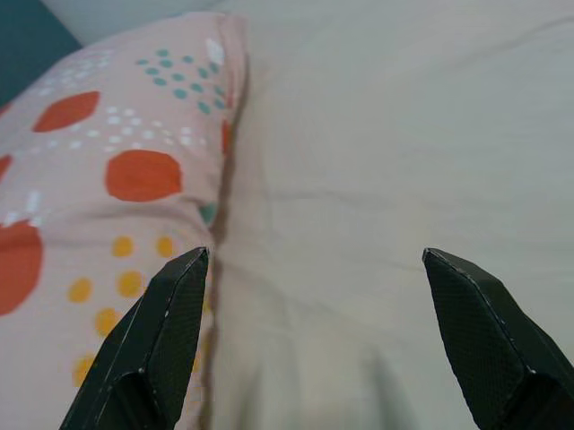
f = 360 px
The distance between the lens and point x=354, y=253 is 28.4 cm.
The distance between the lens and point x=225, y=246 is 34.8 cm.
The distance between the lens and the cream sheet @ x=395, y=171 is 32.6 cm.
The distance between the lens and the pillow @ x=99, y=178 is 25.8 cm.
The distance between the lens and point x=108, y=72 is 35.9 cm.
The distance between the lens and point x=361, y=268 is 27.1 cm.
